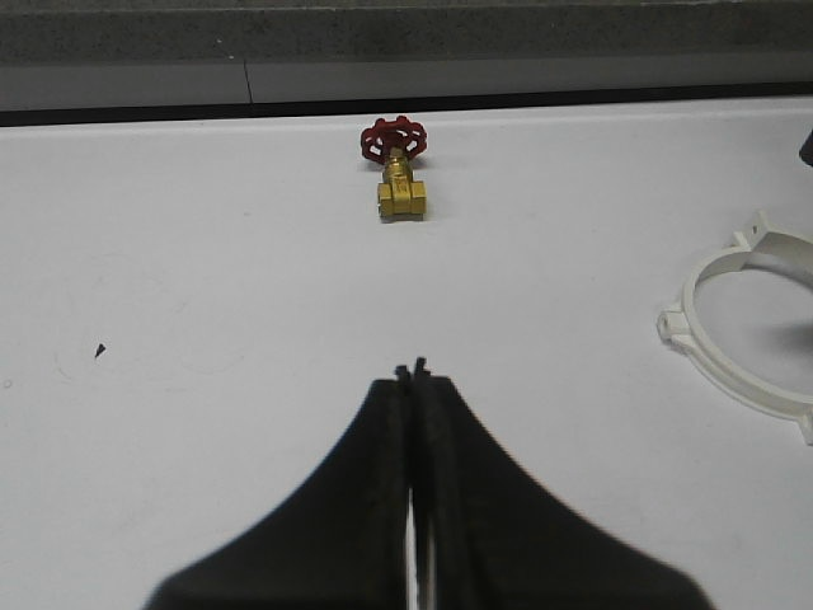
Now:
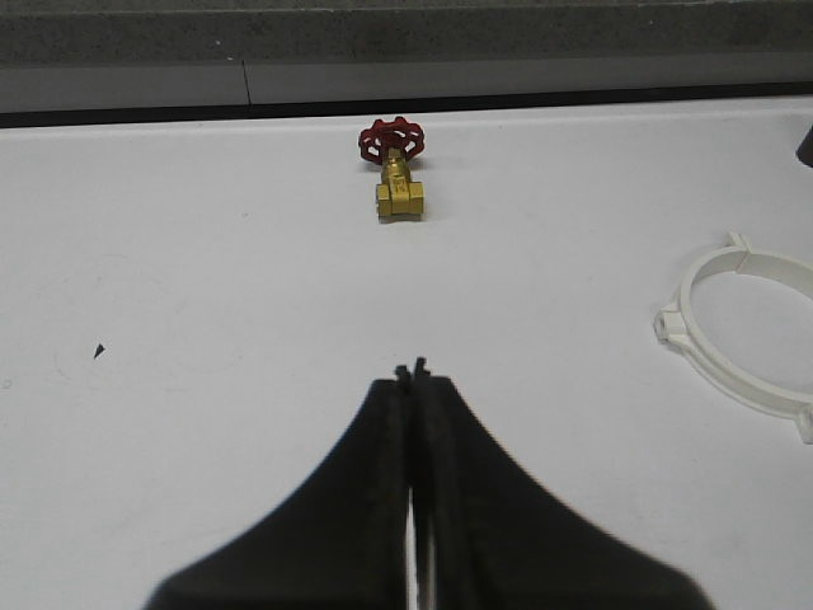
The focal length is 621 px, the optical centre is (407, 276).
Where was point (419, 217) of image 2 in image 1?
[421, 217]
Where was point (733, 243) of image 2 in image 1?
[738, 243]
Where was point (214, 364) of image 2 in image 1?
[214, 363]
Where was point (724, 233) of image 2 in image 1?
[729, 233]
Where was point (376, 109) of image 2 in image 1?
[378, 109]
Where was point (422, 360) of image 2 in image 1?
[422, 360]
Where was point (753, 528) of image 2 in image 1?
[756, 529]
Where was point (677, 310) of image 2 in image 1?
[681, 310]
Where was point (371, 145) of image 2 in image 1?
[373, 144]
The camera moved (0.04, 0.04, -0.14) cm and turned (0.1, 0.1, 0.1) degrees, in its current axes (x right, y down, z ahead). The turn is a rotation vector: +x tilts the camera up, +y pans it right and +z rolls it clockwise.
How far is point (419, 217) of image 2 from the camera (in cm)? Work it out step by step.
Match in image 1: (421, 217)
Lens distortion: small
Corrected for the turn = (421, 217) rotated by (-0.1, -0.1, -0.1) degrees = (420, 218)
Shift in x = 420 - 419 = 1 px, too small to triangulate
Depth ≈ 46.9 cm
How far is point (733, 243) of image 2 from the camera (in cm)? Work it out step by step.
Match in image 1: (738, 243)
Lens distortion: small
Corrected for the turn = (738, 243) rotated by (-0.1, -0.1, -0.1) degrees = (737, 244)
Shift in x = 737 - 733 = 4 px, too small to triangulate
Depth ≈ 43.8 cm
